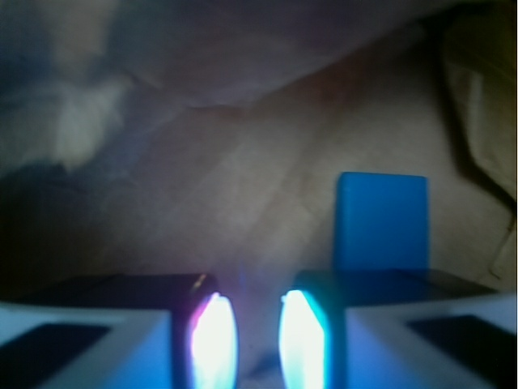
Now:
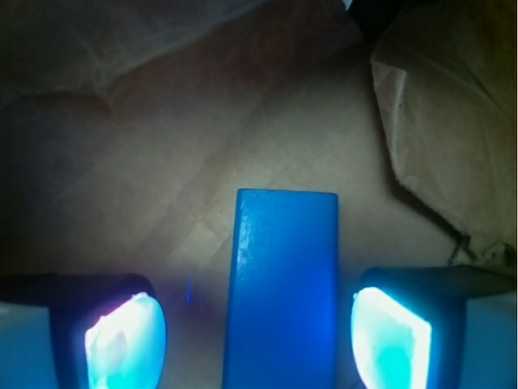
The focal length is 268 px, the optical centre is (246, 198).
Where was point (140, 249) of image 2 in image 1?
[252, 230]
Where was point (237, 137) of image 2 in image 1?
[325, 131]
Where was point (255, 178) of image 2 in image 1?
[342, 166]
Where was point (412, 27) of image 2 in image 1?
[470, 29]
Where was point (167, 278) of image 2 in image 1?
[274, 254]
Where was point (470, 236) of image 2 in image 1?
out of view
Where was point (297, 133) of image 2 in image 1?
[376, 124]
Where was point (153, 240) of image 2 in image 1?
[262, 222]
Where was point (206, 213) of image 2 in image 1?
[303, 197]
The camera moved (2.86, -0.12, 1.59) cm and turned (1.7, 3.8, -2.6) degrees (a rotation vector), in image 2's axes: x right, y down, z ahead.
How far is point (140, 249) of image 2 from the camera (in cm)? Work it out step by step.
In image 1: (252, 230)
Lens distortion: small
Corrected for the turn = (252, 230) rotated by (-1.7, -3.8, 2.6) degrees = (233, 238)
Shift in x = 233 - 140 = 93 px
Pixels from centre = 233 - 246 = -13 px
Depth = (focal length * move right - pixels from centre * move ahead) / shift = (268 * 2.86 - (-13) * 1.59) / 93 = (766.48 - (-20.67)) / 93 = 787.15 / 93 = 8.5 cm
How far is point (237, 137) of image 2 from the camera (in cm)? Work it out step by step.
In image 1: (325, 131)
Lens distortion: small
Corrected for the turn = (325, 131) rotated by (-1.7, -3.8, 2.6) degrees = (308, 144)
Shift in x = 308 - 237 = 71 px
Pixels from centre = 308 - 246 = 62 px
Depth = (focal length * move right - pixels from centre * move ahead) / shift = (268 * 2.86 - 62 * 1.59) / 71 = (766.48 - 98.58) / 71 = 667.9 / 71 = 9.4 cm
